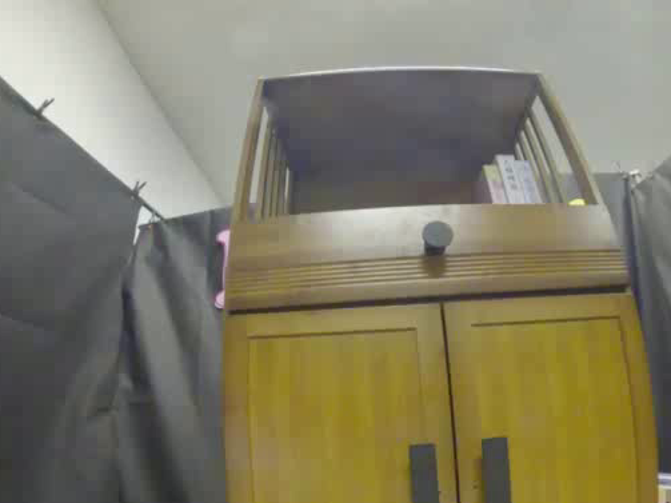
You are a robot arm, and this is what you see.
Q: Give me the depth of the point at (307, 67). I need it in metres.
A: The depth is 1.953 m.
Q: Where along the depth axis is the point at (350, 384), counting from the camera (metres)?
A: Maybe 0.336 m.
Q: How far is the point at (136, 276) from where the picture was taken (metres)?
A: 0.977 m from the camera.
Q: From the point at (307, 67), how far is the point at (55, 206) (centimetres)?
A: Around 150.1 cm.
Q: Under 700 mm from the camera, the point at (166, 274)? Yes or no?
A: No.
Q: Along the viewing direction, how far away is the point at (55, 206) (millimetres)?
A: I'd say 861 mm.
